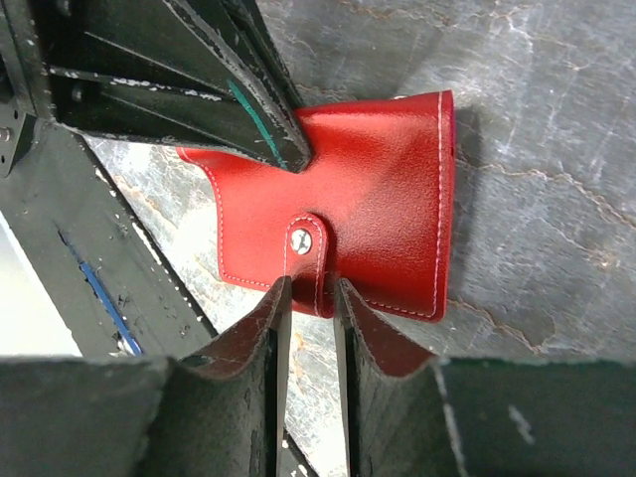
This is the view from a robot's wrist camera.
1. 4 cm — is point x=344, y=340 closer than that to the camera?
No
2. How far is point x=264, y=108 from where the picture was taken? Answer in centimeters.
I'd say 11.7 cm.
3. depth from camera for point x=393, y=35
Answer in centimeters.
That's 13.7 cm.
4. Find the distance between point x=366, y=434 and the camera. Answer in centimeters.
Maybe 6.4 cm.
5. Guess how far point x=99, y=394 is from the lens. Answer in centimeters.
I'd say 3.2 cm.
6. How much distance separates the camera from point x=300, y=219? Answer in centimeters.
Close to 14.6 cm.
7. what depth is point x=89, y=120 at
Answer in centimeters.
11.7 cm, roughly.
